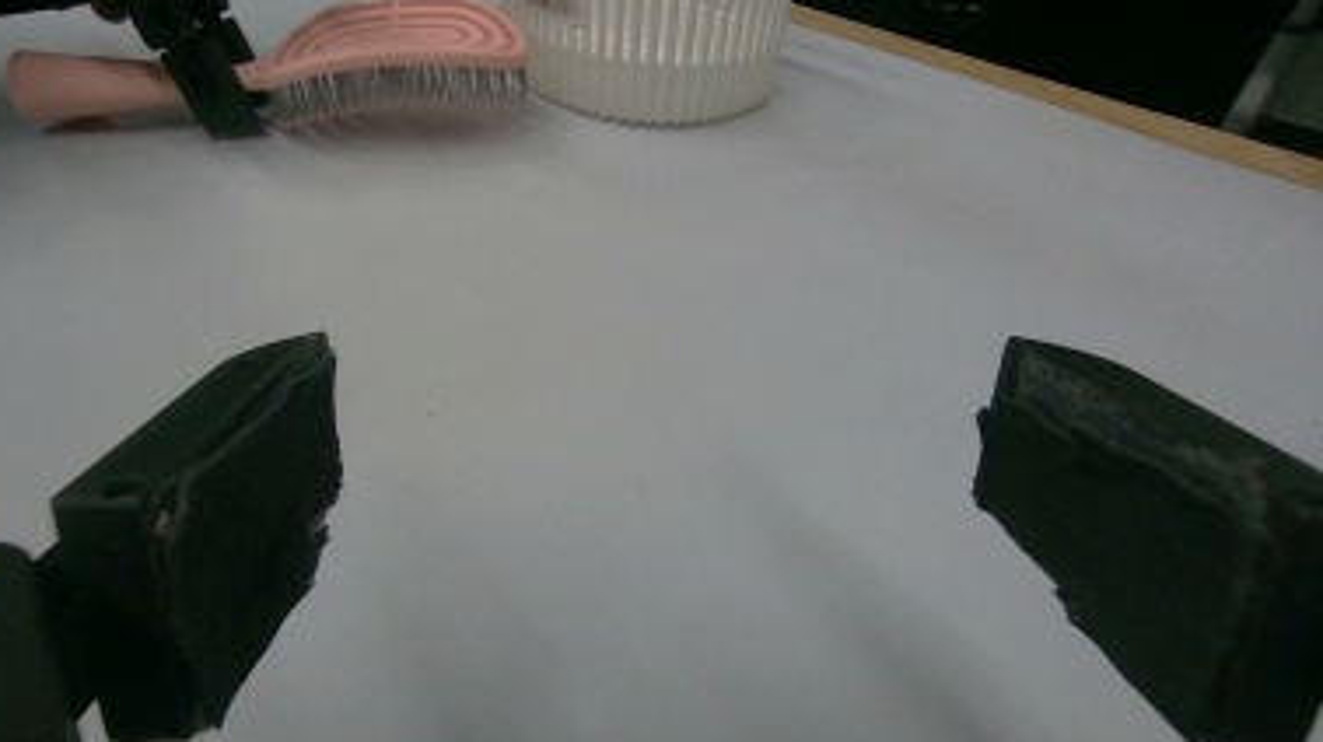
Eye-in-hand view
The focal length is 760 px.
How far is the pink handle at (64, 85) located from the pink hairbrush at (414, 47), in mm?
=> 156mm
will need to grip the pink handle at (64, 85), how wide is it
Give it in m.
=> 0.024m
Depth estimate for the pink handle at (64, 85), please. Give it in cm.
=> 32.7cm
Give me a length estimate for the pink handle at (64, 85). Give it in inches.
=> 2.7in
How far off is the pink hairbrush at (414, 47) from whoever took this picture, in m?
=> 0.316m
